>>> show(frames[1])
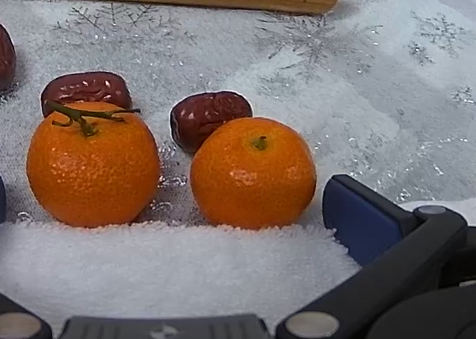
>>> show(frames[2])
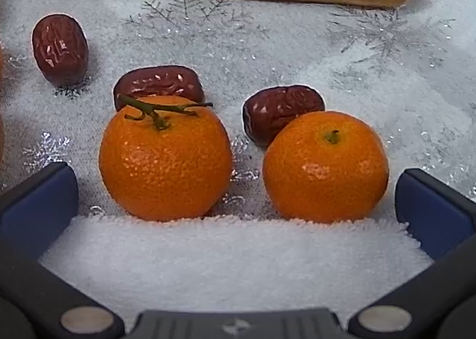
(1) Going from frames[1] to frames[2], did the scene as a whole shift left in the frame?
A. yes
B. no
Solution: B
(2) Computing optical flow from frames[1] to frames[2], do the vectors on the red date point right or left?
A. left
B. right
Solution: B
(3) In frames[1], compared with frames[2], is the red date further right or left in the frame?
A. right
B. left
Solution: B
